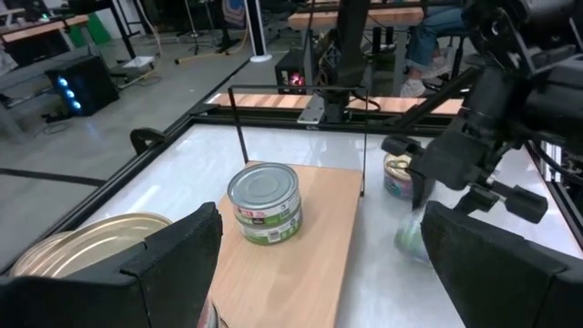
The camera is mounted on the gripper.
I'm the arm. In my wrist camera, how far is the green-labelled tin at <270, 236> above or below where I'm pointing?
Down 146 mm
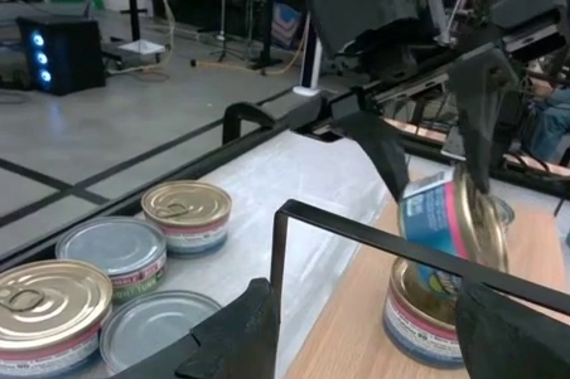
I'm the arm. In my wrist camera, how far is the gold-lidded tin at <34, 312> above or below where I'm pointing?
Down 93 mm
